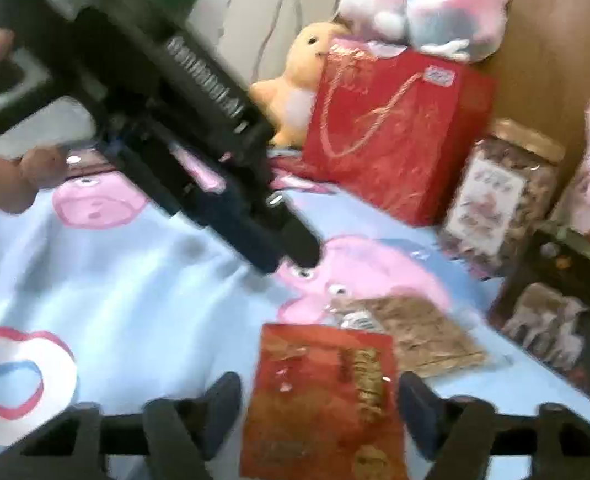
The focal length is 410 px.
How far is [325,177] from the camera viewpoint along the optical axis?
1.740 ft

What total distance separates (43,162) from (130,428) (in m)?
0.112

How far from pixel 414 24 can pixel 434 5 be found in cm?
3.5

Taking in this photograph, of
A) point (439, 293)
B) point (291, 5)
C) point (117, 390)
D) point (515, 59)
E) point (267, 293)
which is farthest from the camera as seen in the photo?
point (291, 5)

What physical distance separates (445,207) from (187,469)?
477 millimetres

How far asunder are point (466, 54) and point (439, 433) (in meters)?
0.431

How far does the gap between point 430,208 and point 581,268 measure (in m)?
0.248

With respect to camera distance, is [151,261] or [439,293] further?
[439,293]

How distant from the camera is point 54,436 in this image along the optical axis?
68 millimetres

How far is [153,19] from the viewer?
0.375ft

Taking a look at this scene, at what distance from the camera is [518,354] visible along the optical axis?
0.240 meters

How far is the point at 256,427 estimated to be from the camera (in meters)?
0.146

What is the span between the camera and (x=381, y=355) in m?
0.194

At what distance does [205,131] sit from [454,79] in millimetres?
349

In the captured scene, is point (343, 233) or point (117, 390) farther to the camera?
point (343, 233)

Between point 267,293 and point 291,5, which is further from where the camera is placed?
point 291,5

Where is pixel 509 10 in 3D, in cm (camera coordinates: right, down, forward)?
(28.0, -31.9, 43.9)

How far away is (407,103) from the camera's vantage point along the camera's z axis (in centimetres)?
43.2

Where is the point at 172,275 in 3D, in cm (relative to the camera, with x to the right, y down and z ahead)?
(-7.2, 2.0, 23.3)

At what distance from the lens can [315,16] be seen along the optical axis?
0.725m

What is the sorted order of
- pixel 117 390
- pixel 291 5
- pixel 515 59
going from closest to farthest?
pixel 117 390 → pixel 515 59 → pixel 291 5

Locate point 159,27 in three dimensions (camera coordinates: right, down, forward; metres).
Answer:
(-0.044, -0.069, 0.115)

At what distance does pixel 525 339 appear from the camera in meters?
0.250
